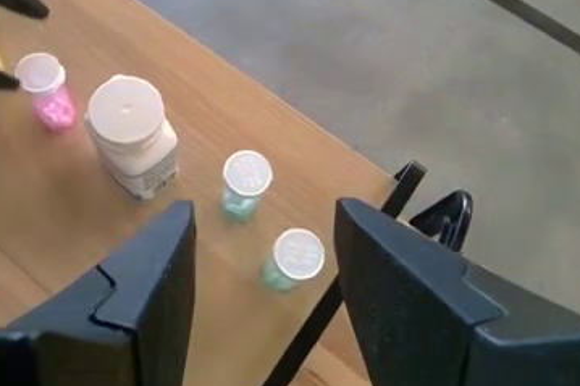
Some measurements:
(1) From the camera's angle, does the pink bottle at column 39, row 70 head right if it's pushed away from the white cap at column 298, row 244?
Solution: no
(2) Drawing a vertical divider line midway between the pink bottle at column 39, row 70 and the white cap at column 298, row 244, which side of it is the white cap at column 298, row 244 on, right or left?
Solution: right
